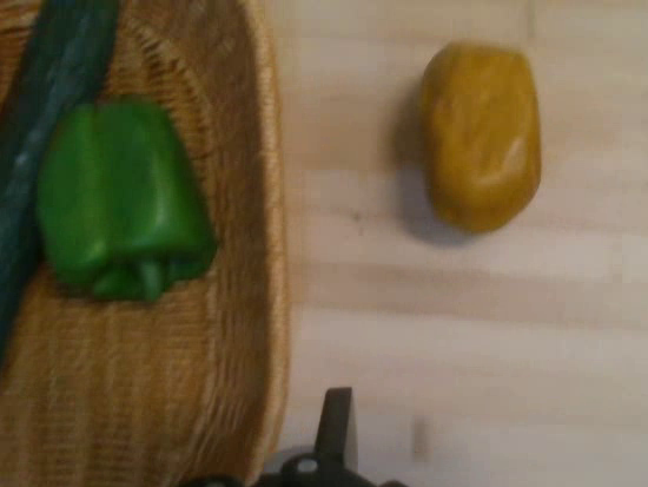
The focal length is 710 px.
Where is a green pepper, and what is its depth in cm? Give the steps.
Location: (118, 201)
Edges: (86, 103), (146, 301)
Size in the image = √((146 - 86)² + (301 - 103)²) = 207 px
Physical size ≈ 9.1 cm
Distance = focal length · physical size / size in the image = 710 · 9.1 / 207 = 31.2 cm
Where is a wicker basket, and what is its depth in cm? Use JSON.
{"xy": [255, 236], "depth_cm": 31.9}
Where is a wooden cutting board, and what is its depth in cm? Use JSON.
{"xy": [530, 342], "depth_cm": 35.9}
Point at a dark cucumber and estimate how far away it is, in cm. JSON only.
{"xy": [47, 106], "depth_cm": 33.4}
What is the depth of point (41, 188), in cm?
30.8
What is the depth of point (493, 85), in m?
0.33
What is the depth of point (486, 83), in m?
0.33
